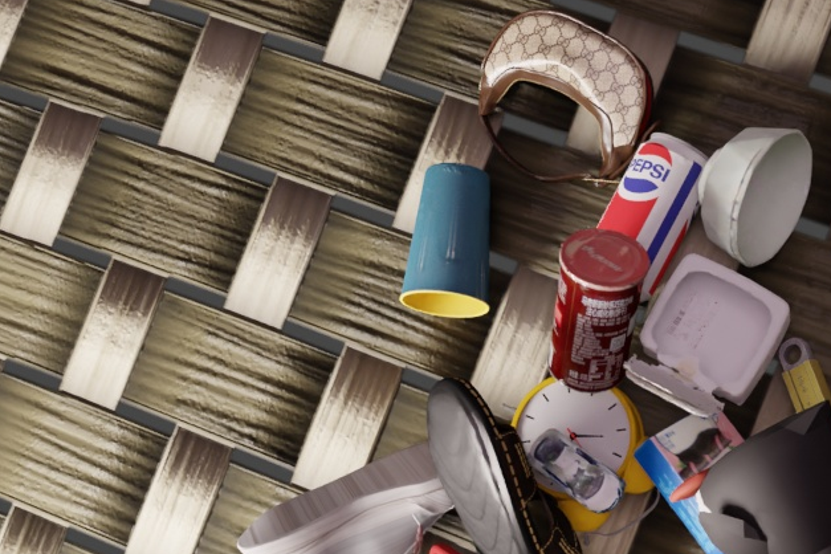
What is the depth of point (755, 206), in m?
0.990
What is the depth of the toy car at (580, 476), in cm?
100.6
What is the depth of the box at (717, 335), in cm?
100.1
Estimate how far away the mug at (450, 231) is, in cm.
107.3
